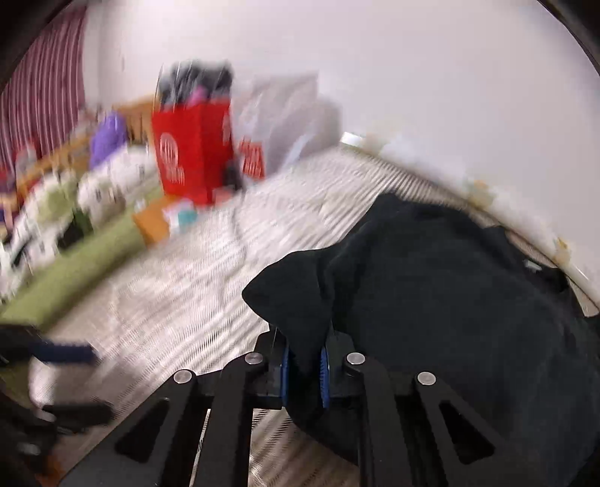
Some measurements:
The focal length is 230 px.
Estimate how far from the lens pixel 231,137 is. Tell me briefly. The camera is 0.509 m from pixel 231,137.
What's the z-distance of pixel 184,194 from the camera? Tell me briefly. Estimated at 0.584 m.
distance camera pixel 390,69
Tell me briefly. I'd estimate 0.342 m.
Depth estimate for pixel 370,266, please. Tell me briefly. Around 0.190 m.
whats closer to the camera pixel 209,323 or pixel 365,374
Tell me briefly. It's pixel 365,374.
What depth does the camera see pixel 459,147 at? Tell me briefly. Pixel 459,147 sits about 0.347 m away.
